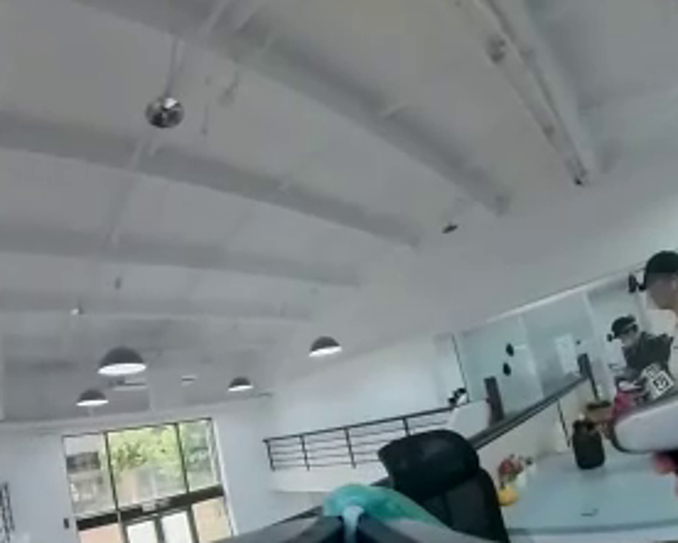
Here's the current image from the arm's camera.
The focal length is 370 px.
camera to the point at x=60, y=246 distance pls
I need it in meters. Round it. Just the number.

3.77

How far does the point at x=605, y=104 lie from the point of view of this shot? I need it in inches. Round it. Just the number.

130

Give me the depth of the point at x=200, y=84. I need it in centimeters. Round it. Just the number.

274

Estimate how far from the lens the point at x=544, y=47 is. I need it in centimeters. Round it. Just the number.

254

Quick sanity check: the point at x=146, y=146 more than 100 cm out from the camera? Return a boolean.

True

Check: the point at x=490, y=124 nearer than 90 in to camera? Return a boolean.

False

